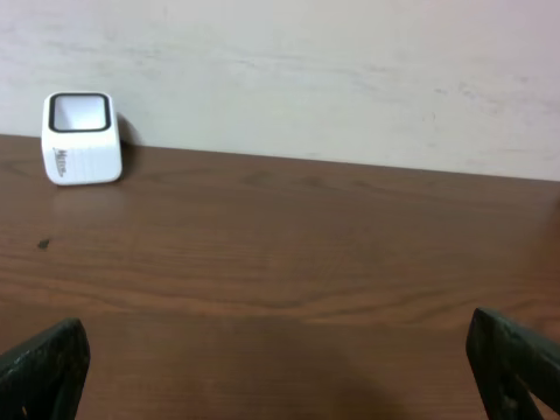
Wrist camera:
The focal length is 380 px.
How far into the scene is the point at 419,57, counting from the camera? Reply in plain English.
21.0 in or so.

How far into the scene is the point at 112,286, counting from the camera? Reply in plain English.
12.9 in or so.

How far into the scene is the point at 372,78, counting from the camera? Reply in plain English.
21.5 in or so.

How far into the scene is the point at 323,119, counting from the camera? Reply in plain English.
22.7 in or so.

How far into the scene is the point at 393,226, counting from the camera? Reply in plain English.
18.2 in or so.

How far into the scene is the point at 543,330, counting from the camera? Reply in plain English.
13.3 in or so.

How far apart, point to point, are the point at 419,57 and the point at 393,226? Reply in plain English.
Roughly 9.9 in in a straight line.

Find the distance between the point at 74,130 and the camera. Reply in plain English.
The camera is 17.8 in from the point at 74,130.

